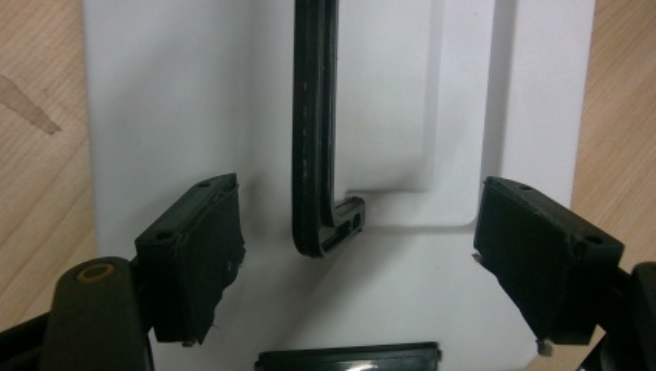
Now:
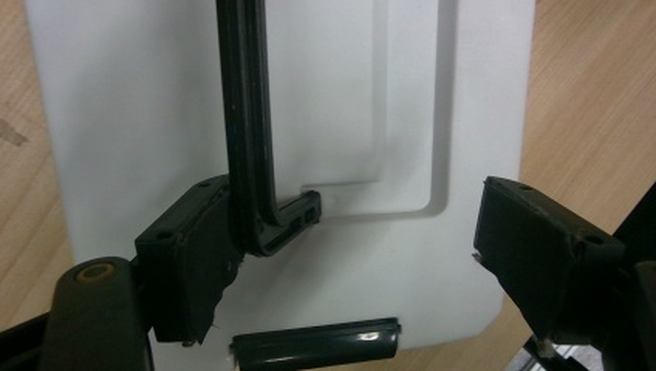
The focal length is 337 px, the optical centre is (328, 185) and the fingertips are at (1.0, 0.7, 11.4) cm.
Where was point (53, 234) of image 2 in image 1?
[75, 230]
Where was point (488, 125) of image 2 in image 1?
[540, 139]
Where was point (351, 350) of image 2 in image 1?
out of view
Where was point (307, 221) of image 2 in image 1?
[354, 227]
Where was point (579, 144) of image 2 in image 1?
[625, 168]
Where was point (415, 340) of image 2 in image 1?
[456, 369]
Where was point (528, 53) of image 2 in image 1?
[585, 66]
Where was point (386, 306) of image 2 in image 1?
[426, 328]
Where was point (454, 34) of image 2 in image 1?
[510, 42]
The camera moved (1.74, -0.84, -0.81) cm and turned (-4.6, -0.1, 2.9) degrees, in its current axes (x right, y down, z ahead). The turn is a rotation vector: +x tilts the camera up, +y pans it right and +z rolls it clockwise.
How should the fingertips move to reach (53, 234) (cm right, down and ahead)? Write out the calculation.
Same point in image 1: (75, 230)
Lens distortion: small
Corrected for the turn = (75, 230) rotated by (4.6, 0.1, -2.9) degrees = (80, 215)
Disparity in x = 80 − 53 = 27 px
Pixels from centre = 80 − 328 = -248 px
Depth = (focal length × move right − pixels from centre × move ahead) ÷ disparity = (337 × 1.74 − (-248) × (-0.81)) ÷ 27 = (586.38 − 200.88) ÷ 27 = 385.5 ÷ 27 = 14.3 cm
Right of the camera = (x − centre x) × depth ÷ focal length = (53 − 328) × 14.3 ÷ 337 = -11.7 cm
Down from the camera = (y − centre y) × depth ÷ focal length = (234 − 185) × 14.3 ÷ 337 = 2.1 cm
From the fingertips = (right, down, depth) − fingertips = (-11.7, 2.1, 14.3) − (1.0, 0.7, 11.4) = (-12.7, 1.4, 2.9) cm
Between the fingers? no
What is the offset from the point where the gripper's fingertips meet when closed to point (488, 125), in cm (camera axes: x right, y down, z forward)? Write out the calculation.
Same point in image 1: (540, 139)
Lens distortion: small
Corrected for the turn = (540, 139) rotated by (4.6, 0.1, -2.9) degrees = (541, 100)
Disparity in x = 541 − 488 = 53 px
Pixels from centre = 541 − 328 = 213 px
Depth = (focal length × move right − pixels from centre × move ahead) ÷ disparity = (337 × 1.74 − 213 × (-0.81)) ÷ 53 = (586.38 − (-172.53)) ÷ 53 = 758.91 ÷ 53 = 14.3 cm
Right of the camera = (x − centre x) × depth ÷ focal length = (488 − 328) × 14.3 ÷ 337 = 6.8 cm
Down from the camera = (y − centre y) × depth ÷ focal length = (125 − 185) × 14.3 ÷ 337 = -2.5 cm
From the fingertips = (right, down, depth) − fingertips = (6.8, -2.5, 14.3) − (1.0, 0.7, 11.4) = (5.8, -3.2, 2.9) cm
Between the fingers? no
